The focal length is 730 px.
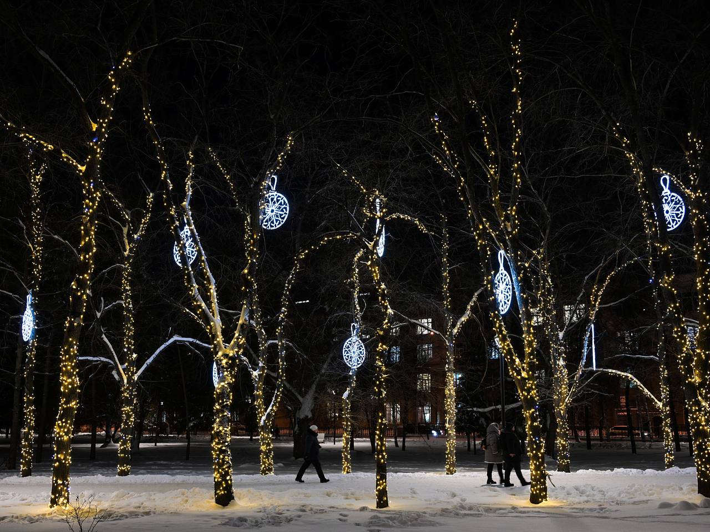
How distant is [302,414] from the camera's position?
30797 mm

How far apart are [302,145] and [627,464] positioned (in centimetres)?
2083

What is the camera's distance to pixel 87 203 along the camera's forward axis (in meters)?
13.5

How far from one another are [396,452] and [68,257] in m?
25.2

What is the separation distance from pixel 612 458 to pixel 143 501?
2812 cm

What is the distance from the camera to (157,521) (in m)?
11.3

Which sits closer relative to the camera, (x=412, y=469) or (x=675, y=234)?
(x=675, y=234)

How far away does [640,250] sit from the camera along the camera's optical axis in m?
27.2

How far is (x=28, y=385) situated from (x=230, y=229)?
25.4 ft

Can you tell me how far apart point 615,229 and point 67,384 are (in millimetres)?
17748

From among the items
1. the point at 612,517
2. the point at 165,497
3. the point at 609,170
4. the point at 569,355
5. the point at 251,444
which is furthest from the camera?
the point at 251,444

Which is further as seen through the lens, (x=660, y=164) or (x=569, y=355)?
(x=569, y=355)

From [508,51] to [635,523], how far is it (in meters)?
9.07

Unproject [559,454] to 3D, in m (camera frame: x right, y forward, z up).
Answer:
(6.53, 23.20, -6.01)

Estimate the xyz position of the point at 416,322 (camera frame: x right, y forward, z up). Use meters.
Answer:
(2.07, 24.30, -1.90)

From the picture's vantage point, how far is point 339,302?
2977 cm

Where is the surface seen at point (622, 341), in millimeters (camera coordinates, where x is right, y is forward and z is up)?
(15445, 42031, -4347)

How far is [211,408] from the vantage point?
5003cm

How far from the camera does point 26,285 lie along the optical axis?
24.6m

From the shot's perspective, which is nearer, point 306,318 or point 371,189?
point 371,189

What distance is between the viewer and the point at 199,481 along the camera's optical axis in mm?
20188

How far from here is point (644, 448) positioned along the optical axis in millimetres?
46906

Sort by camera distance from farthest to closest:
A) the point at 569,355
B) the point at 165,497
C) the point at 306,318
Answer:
the point at 569,355, the point at 306,318, the point at 165,497
